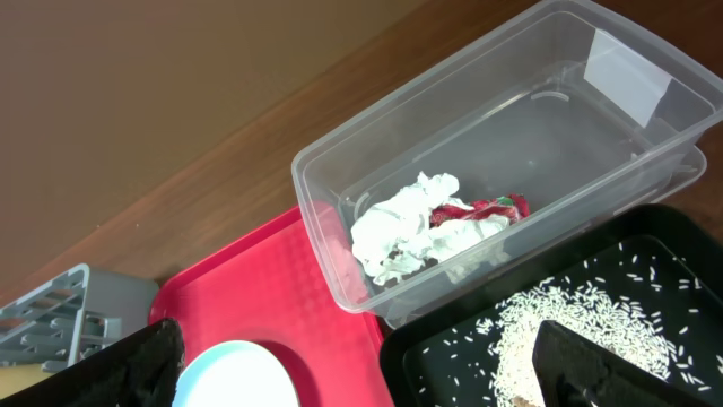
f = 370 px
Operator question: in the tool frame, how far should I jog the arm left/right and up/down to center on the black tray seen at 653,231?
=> Right: 249 mm / down: 78 mm.
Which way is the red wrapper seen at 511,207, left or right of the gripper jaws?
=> Right.
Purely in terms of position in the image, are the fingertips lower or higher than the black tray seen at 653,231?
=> Lower.
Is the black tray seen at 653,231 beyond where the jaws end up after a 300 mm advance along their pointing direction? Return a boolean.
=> False
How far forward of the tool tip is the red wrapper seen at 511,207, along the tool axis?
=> 241 mm.
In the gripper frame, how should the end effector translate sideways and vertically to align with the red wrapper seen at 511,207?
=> Right: 142 mm / down: 76 mm.
